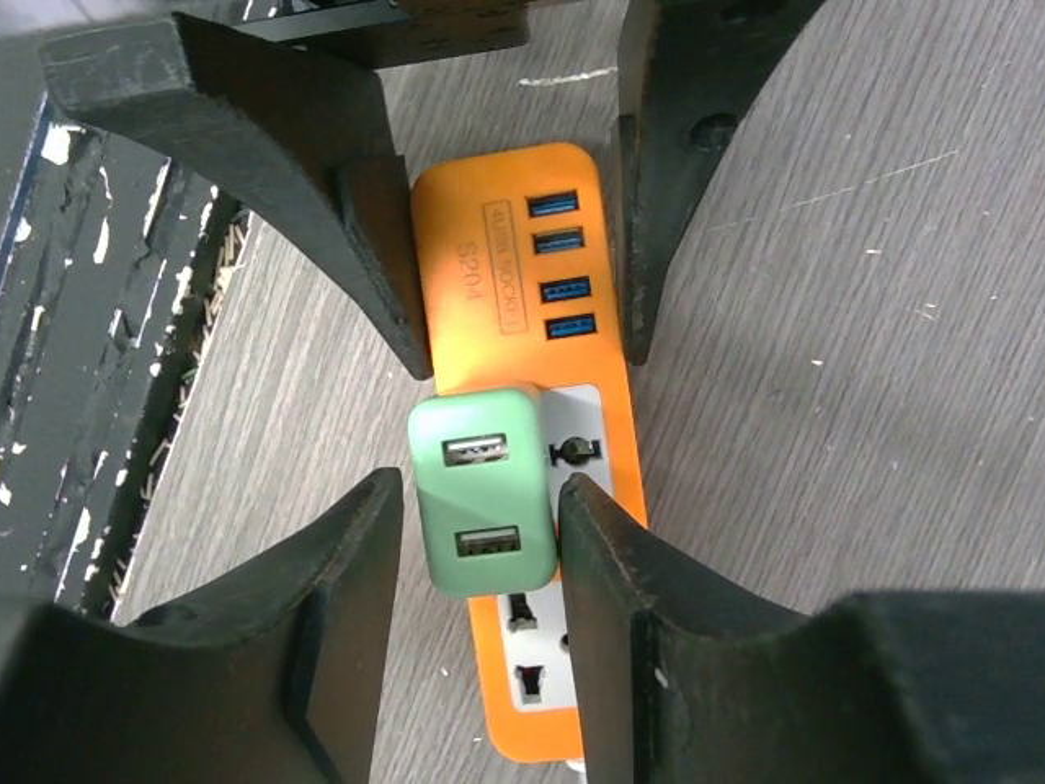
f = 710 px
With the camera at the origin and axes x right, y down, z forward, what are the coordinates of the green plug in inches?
(-0.1, 0.3, 5.3)
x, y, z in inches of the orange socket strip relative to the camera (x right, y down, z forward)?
(0.0, -1.3, 6.9)
